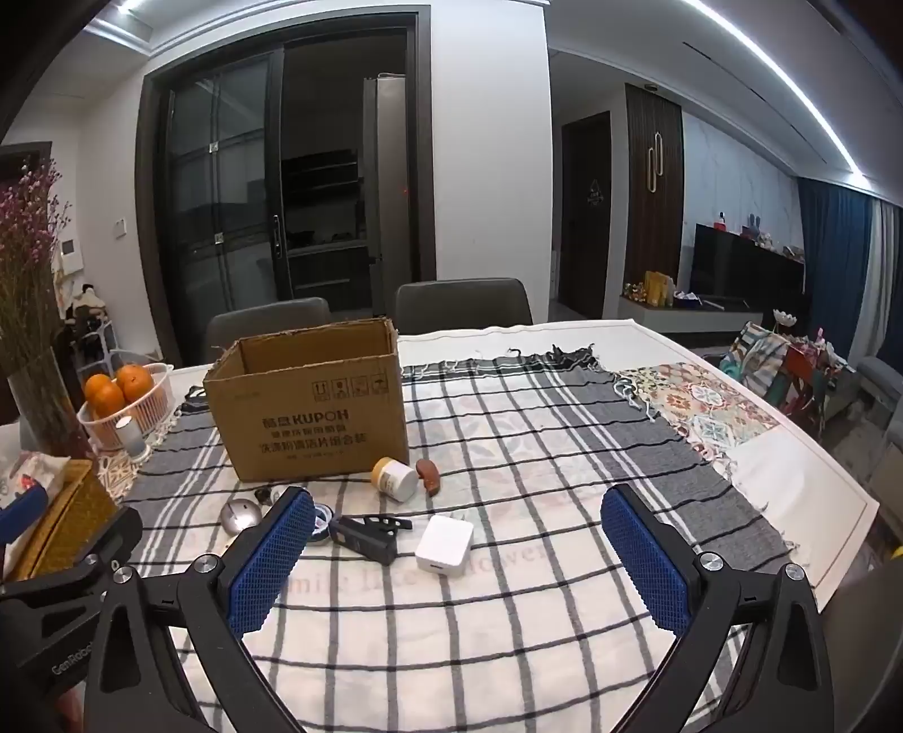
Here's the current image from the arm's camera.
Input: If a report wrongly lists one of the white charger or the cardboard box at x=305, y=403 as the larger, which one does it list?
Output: the white charger
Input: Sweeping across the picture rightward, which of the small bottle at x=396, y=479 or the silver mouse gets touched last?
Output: the small bottle
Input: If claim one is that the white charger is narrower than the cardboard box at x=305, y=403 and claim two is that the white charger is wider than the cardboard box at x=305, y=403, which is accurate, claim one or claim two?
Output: claim one
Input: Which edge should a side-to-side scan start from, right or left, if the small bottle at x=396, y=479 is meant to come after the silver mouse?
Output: left
